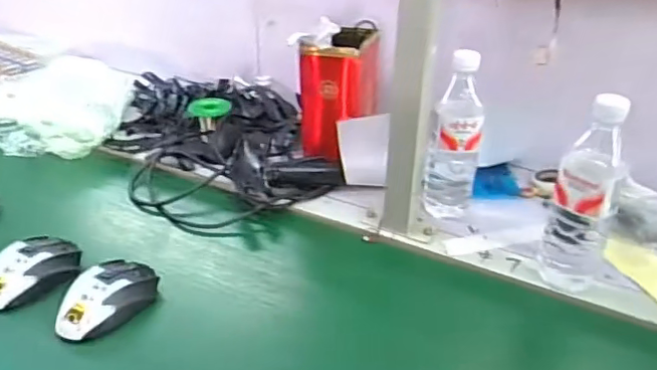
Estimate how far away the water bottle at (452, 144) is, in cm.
75.2
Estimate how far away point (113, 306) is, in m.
0.60
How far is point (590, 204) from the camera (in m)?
0.60
